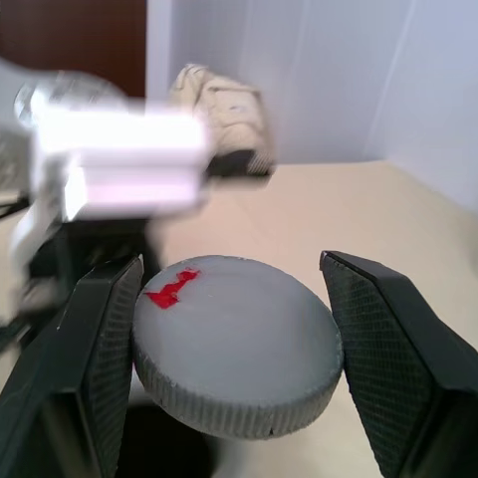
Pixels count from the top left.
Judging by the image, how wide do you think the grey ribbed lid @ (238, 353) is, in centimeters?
That'd be about 4.5 cm.
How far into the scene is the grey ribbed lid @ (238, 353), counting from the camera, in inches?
Close to 3.3 in.
